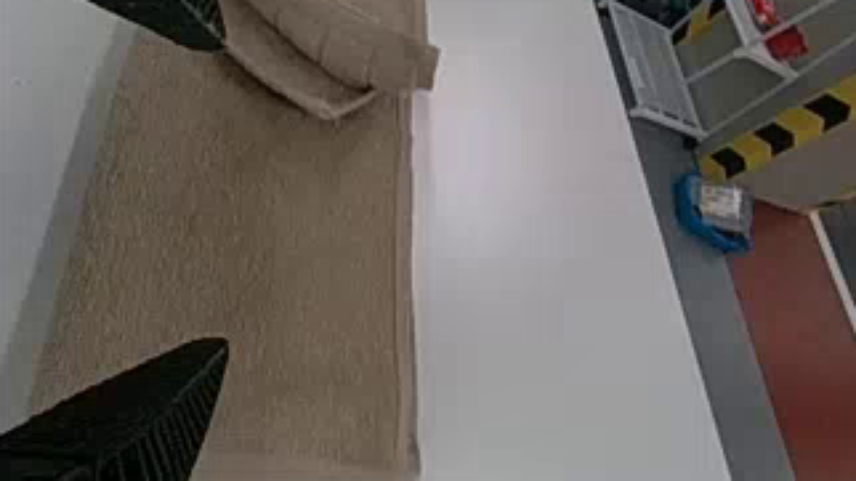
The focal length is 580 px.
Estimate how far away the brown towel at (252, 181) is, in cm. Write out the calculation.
True span ≈ 16.0 cm
Opposite edges: (94, 175), (408, 188)
Apparent span = √((408 − 94)² + (188 − 175)²) = 314 px
Depth = focal length × true span / apparent span = 580 × 16.0 / 314 = 29.6 cm
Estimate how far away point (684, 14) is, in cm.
254.2
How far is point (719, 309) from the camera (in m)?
1.973
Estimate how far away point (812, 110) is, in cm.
198.5
